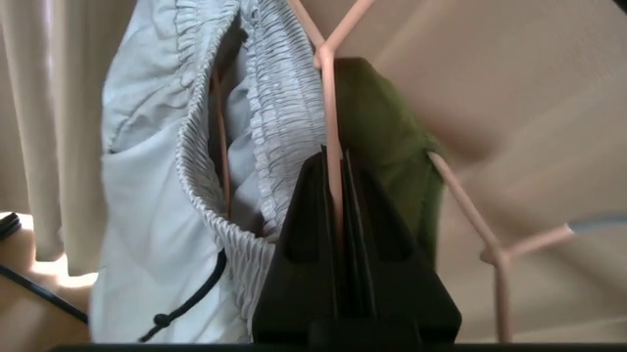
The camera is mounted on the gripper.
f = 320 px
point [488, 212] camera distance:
29.0 cm
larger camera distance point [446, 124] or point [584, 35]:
point [446, 124]
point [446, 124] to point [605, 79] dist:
9.5 cm
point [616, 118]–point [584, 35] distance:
6.5 cm
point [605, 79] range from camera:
18.8 cm
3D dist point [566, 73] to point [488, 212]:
13.8 cm
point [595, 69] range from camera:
18.6 cm
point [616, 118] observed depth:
20.1 cm
